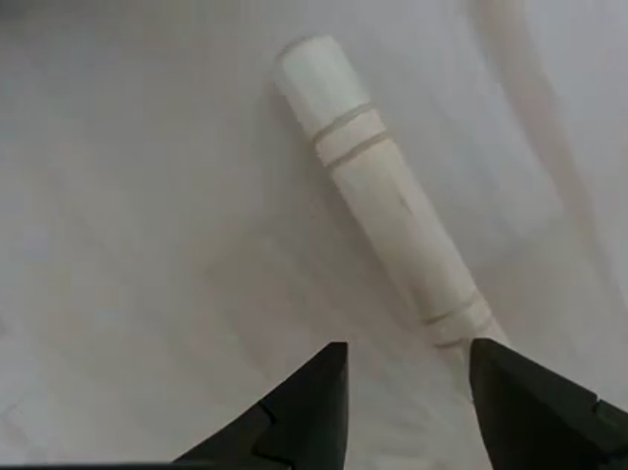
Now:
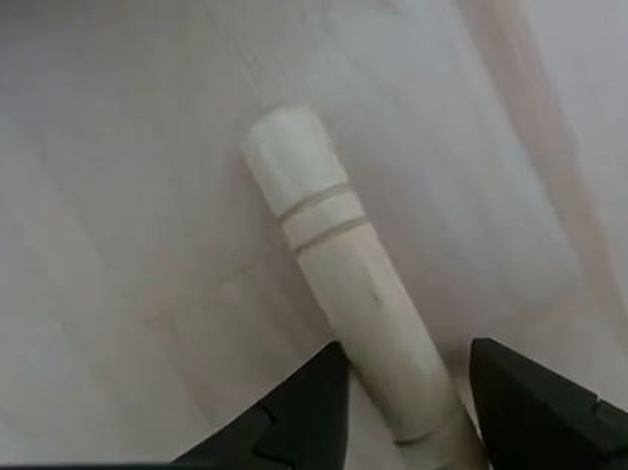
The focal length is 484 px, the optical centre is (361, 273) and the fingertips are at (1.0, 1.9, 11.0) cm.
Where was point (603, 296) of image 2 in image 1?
[584, 231]
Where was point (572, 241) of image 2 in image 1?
[555, 182]
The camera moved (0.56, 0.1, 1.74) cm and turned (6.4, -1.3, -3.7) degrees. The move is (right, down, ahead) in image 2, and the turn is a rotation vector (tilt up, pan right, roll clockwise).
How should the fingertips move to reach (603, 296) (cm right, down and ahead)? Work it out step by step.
Match in image 1: (584, 231)
Lens distortion: small
Without the rotation = (584, 231) rotated by (-6.4, 1.3, 3.7) degrees = (598, 300)
Disparity in x = 598 - 603 = -5 px, too small to triangulate
Depth ~ 11.7 cm
Right of the camera = (x - centre x) * depth / focal length = (603 - 361) * 11.7 / 484 = 5.8 cm
Down from the camera = (y - centre y) * depth / focal length = (296 - 273) * 11.7 / 484 = 0.6 cm
Offset = (right, down, depth) - fingertips = (5.8, 0.6, 11.7) - (1.0, 1.9, 11.0) = (4.8, -1.3, 0.7) cm
Between the fingers? maybe
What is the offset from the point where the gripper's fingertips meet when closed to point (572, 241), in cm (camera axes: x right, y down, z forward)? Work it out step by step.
Match in image 1: (555, 182)
Lens distortion: small
Without the rotation = (555, 182) rotated by (-6.4, 1.3, 3.7) degrees = (569, 249)
Disparity in y = 249 - 241 = 8 px, too small to triangulate
Depth ~ 11.5 cm
Right of the camera = (x - centre x) * depth / focal length = (572 - 361) * 11.5 / 484 = 5.0 cm
Down from the camera = (y - centre y) * depth / focal length = (241 - 273) * 11.5 / 484 = -0.8 cm
Offset = (right, down, depth) - fingertips = (5.0, -0.8, 11.5) - (1.0, 1.9, 11.0) = (4.0, -2.7, 0.5) cm
Between the fingers? no
